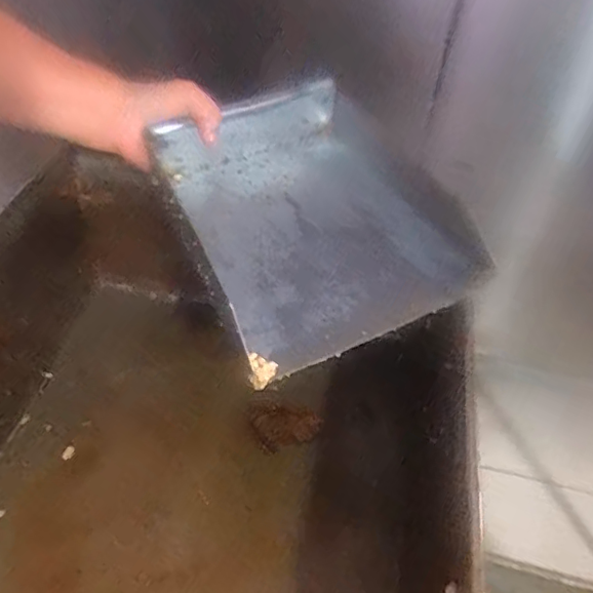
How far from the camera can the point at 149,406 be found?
64.5cm

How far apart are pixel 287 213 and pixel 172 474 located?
0.936ft

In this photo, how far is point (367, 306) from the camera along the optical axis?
46.7 centimetres

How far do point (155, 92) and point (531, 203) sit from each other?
90.7 centimetres

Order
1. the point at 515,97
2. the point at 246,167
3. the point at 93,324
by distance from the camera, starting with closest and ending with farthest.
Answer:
the point at 246,167 → the point at 93,324 → the point at 515,97

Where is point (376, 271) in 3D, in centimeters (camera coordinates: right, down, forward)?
(6.7, -2.1, 49.4)

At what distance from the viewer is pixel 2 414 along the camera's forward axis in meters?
0.585

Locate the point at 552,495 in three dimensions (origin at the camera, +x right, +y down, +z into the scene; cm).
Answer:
(67.0, 52.0, 154.4)

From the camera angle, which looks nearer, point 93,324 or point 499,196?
point 93,324

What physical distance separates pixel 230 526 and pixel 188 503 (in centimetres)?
4.8

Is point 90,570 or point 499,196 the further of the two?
point 499,196

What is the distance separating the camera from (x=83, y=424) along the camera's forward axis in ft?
2.064

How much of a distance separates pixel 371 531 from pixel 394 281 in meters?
0.236

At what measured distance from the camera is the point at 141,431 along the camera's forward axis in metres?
0.628

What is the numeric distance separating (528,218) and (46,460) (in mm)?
1026

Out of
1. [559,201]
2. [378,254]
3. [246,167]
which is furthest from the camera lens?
[559,201]

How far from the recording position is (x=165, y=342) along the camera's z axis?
0.686m

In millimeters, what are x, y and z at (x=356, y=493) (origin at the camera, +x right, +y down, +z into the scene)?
(57, 188, 561)

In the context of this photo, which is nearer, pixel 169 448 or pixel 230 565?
pixel 230 565

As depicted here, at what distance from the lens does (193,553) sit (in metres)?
0.540

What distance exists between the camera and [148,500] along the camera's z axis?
574 millimetres

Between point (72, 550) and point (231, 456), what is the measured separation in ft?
0.552

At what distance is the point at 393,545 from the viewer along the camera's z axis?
0.532m
